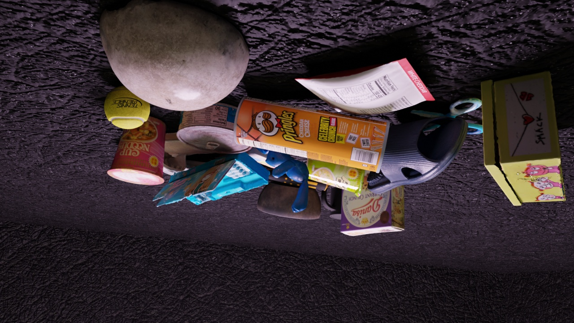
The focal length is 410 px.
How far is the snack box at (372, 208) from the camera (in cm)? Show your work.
Opposite edges: (341, 212), (404, 211)
Actual span ≈ 13.4 cm
Apparent span = √((404 - 341)² + (212 - 211)²) = 63 px
Distance = focal length · actual span / apparent span = 410 · 13.4 / 63 = 87.2 cm
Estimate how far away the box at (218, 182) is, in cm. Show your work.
Opposite edges: (153, 200), (264, 167)
Actual span ≈ 23.4 cm
Apparent span = √((264 - 153)² + (200 - 167)²) = 116 px
Distance = focal length · actual span / apparent span = 410 · 23.4 / 116 = 82.7 cm
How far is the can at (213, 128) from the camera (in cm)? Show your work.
Opposite edges: (182, 112), (250, 148)
Actual span ≈ 13.3 cm
Apparent span = √((250 - 182)² + (148 - 112)²) = 77 px
Distance = focal length · actual span / apparent span = 410 · 13.3 / 77 = 70.8 cm
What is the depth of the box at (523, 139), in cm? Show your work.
Opposite edges: (513, 77), (527, 202)
Actual span ≈ 17.6 cm
Apparent span = √((527 - 513)² + (202 - 77)²) = 126 px
Distance = focal length · actual span / apparent span = 410 · 17.6 / 126 = 57.3 cm
